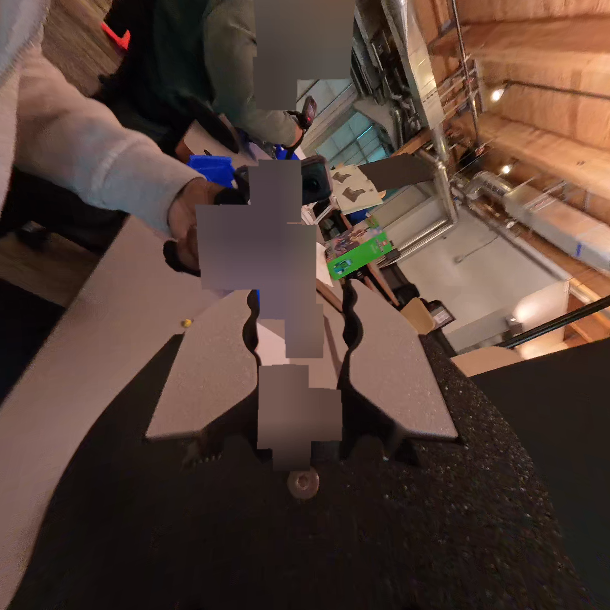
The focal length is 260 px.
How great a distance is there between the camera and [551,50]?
2.36 metres

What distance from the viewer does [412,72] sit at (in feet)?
12.40

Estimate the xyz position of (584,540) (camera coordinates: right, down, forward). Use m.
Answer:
(0.342, 0.288, 0.313)

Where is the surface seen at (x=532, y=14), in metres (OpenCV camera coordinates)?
(2.407, -3.076, 2.706)

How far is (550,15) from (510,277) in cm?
337.0

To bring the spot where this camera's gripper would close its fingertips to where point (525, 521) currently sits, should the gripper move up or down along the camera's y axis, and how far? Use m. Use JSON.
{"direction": "down", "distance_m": 0.050}

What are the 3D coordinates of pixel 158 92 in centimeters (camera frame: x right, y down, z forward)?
(-39.9, -57.8, 69.5)

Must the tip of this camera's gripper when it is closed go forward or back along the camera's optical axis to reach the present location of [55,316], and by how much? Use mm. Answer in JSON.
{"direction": "forward", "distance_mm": 204}

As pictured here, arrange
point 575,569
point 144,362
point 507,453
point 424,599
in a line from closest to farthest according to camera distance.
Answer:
point 424,599 < point 507,453 < point 144,362 < point 575,569

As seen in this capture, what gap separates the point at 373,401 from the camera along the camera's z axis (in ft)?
0.23

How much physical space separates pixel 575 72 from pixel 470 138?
5.793 ft

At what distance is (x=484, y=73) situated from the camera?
3.76 m

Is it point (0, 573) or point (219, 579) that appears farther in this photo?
point (0, 573)

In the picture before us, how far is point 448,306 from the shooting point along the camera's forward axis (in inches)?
196.22

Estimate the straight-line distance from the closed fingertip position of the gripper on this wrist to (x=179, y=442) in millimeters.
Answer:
98

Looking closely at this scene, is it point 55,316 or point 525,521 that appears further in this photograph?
point 55,316

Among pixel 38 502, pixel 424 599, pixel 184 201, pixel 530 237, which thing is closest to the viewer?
pixel 424 599

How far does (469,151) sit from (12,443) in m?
6.46

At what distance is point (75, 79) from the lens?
153.3 centimetres

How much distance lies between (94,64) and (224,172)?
225.6cm

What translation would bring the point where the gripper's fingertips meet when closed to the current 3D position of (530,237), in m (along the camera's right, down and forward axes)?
(3.991, -1.181, 4.392)

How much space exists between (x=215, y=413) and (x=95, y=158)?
0.30m

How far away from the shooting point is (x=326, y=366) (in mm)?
668

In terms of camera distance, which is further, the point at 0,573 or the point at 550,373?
the point at 550,373

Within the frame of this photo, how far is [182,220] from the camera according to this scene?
0.832 ft

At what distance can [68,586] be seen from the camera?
0.04m

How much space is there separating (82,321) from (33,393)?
0.07m
